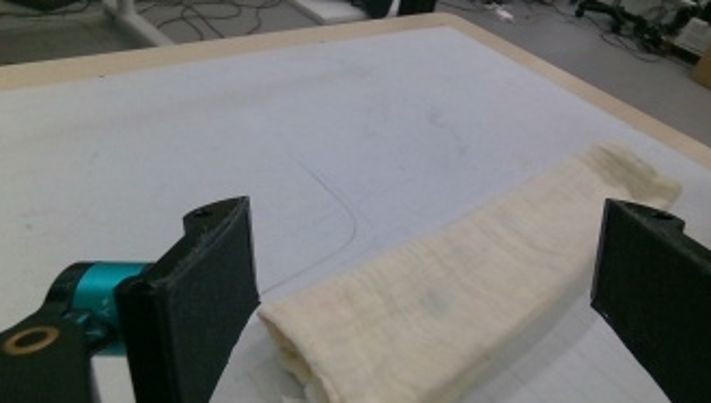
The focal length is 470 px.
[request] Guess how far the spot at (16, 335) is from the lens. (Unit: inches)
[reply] ~2.6 inches
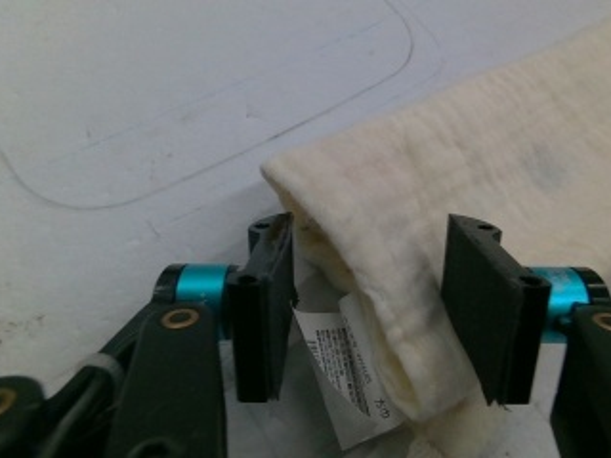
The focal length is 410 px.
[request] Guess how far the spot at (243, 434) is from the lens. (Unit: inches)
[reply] ~3.8 inches
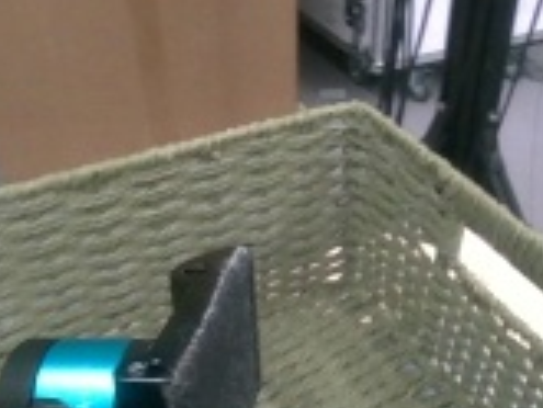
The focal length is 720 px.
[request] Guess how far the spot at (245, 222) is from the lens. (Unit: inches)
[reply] ~14.4 inches
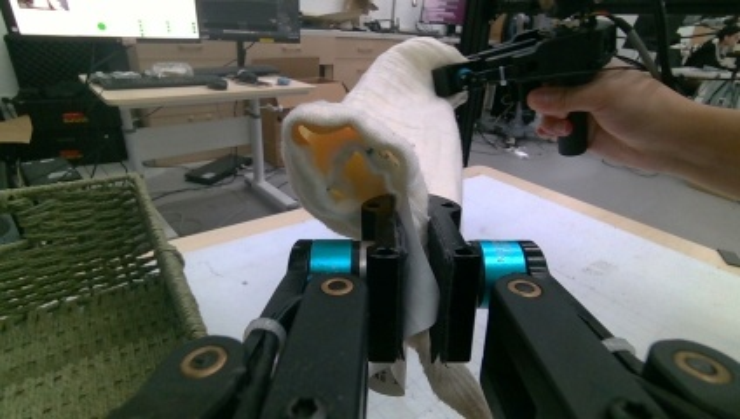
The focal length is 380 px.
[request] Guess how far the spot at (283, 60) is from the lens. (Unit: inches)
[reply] ~99.2 inches
